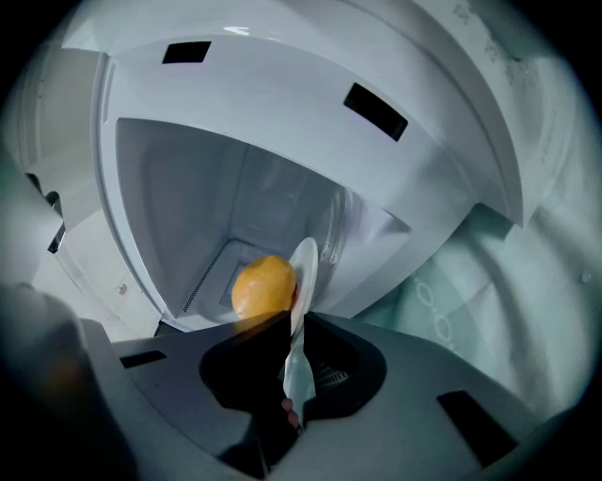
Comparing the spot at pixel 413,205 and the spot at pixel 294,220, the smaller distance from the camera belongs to the spot at pixel 413,205.
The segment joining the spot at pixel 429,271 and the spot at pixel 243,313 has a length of 17.4 centimeters.
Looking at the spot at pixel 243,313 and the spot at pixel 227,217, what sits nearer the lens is the spot at pixel 243,313.
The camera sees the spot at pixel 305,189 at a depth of 32.2 centimeters.
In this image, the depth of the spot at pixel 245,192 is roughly 32.3 centimeters.
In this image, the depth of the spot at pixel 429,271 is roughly 8.2 centimeters.
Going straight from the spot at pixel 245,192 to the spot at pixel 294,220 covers 14.3 centimeters.
